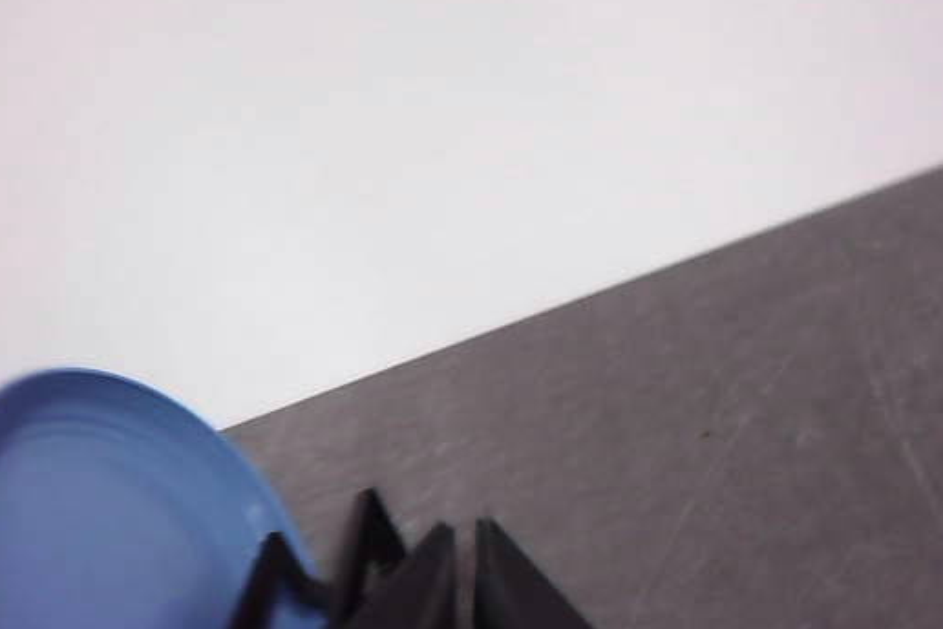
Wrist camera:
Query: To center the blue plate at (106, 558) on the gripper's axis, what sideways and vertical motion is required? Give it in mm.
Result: Left 155 mm, then down 142 mm
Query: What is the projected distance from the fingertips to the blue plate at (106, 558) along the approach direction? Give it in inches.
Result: Around 7.9 in
